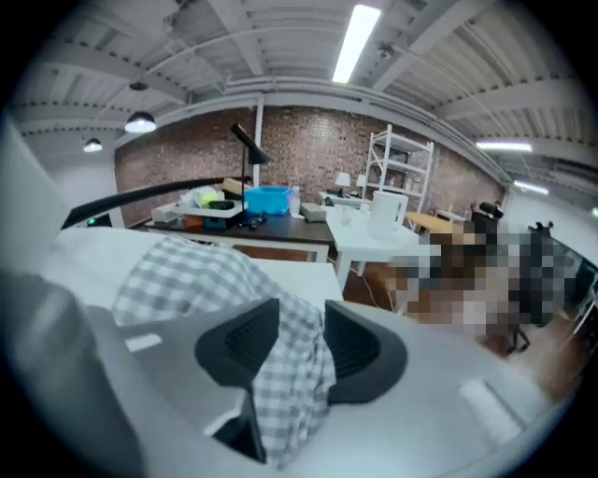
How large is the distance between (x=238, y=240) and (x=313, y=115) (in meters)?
2.75

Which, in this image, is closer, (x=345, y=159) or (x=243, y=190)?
(x=243, y=190)

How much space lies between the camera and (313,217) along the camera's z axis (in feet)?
2.80

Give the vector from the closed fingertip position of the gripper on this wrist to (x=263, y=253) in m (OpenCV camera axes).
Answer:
(-0.528, 0.248, 1.823)

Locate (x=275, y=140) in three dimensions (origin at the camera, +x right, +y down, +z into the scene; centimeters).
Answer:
(-49.1, -174.6, 238.1)

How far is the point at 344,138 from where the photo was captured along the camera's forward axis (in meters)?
2.31

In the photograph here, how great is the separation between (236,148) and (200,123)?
1164mm

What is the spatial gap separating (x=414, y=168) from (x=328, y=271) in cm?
258.5

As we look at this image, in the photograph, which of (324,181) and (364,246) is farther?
(324,181)

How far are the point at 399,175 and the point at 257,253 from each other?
10.111ft

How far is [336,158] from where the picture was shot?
8.071 ft

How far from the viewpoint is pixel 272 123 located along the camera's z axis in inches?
88.93

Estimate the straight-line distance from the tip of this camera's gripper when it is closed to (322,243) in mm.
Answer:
551

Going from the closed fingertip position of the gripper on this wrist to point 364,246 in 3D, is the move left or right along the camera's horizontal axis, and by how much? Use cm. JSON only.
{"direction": "right", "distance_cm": 28.7}

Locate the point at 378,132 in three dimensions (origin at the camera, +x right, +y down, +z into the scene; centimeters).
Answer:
(152.3, -196.0, 220.1)

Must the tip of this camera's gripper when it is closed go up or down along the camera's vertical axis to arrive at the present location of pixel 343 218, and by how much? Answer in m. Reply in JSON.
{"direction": "up", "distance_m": 0.133}

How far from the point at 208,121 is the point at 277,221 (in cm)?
323.5

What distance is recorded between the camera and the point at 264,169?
2590 mm

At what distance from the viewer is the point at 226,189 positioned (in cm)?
101.1

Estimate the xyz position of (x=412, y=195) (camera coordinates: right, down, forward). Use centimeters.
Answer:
(246.8, -80.9, 258.6)

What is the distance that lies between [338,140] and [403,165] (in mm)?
1241

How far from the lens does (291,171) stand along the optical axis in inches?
101.90

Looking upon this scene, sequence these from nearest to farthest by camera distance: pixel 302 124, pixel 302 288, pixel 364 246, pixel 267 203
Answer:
pixel 302 288 → pixel 364 246 → pixel 267 203 → pixel 302 124

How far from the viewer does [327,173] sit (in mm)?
2573

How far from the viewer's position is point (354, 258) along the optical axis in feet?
1.95

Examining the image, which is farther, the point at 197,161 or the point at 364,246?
the point at 197,161

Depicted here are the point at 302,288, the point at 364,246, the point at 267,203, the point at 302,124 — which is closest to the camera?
the point at 302,288
